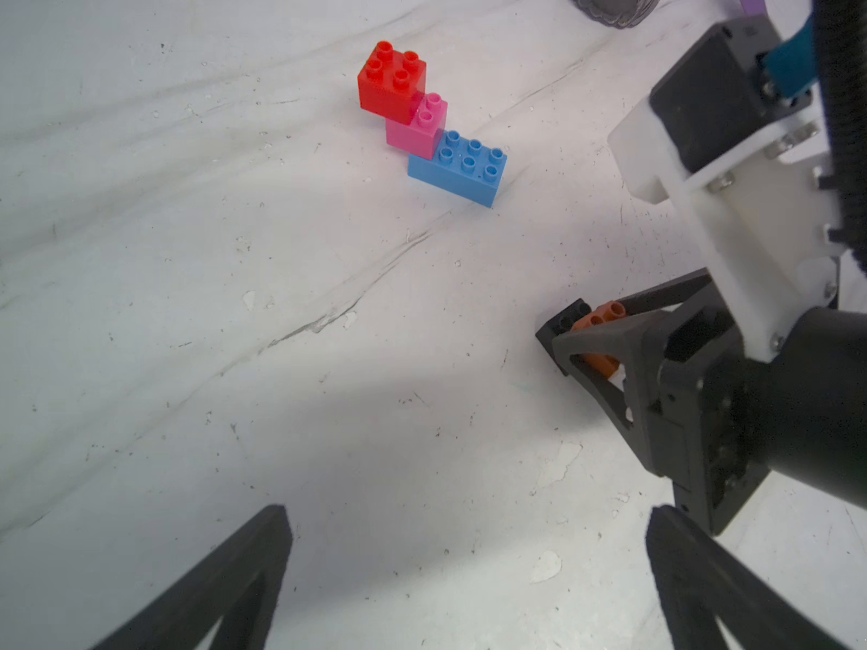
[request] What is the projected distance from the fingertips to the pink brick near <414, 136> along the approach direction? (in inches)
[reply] 7.6 in
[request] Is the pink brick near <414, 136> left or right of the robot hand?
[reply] left
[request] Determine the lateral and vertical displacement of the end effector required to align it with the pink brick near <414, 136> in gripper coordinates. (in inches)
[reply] left 1.4 in and up 3.2 in
